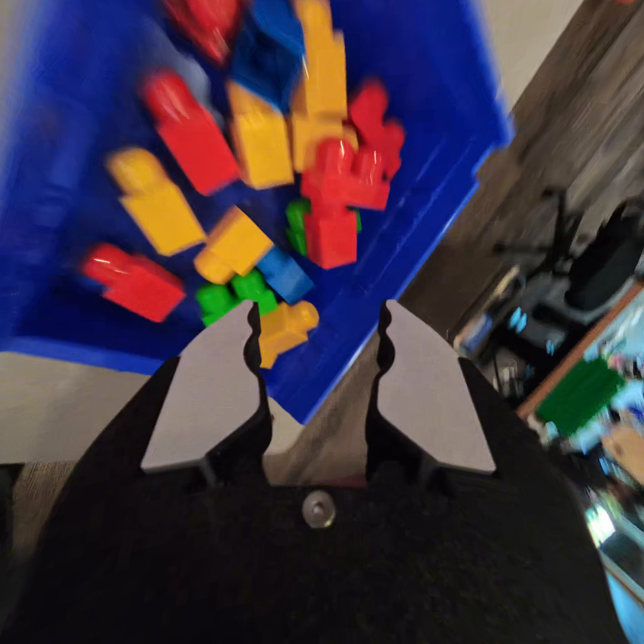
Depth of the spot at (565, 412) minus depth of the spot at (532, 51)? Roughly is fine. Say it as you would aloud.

seventy-four centimetres

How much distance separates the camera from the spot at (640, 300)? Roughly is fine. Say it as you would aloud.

one hundred centimetres

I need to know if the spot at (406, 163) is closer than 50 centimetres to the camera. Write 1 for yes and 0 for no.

1

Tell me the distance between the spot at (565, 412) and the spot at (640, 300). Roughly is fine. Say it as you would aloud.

fifty centimetres

